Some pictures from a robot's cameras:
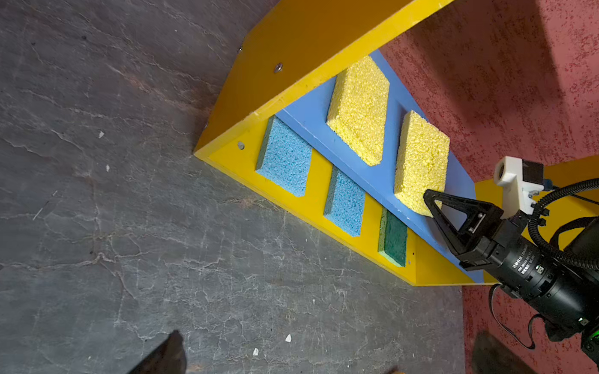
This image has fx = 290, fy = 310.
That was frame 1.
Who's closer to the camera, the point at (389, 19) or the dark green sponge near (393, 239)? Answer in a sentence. The point at (389, 19) is nearer.
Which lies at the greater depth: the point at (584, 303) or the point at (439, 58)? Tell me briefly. The point at (439, 58), by depth.
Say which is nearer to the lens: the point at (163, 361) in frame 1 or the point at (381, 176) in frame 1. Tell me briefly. the point at (163, 361) in frame 1
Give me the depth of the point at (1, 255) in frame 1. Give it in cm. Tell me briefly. Approximately 22.6 centimeters.
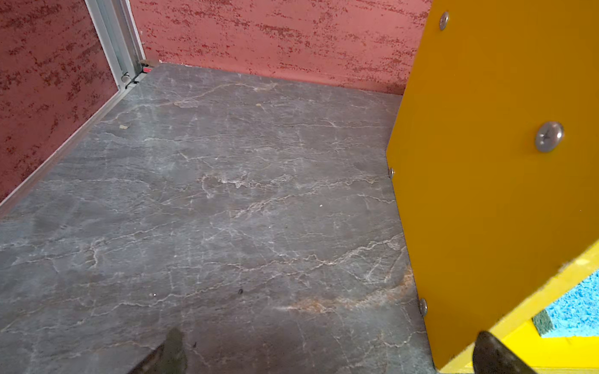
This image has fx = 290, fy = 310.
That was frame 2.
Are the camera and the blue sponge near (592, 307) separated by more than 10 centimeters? yes
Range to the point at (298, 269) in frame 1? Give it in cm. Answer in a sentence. That's 40.0 centimeters.
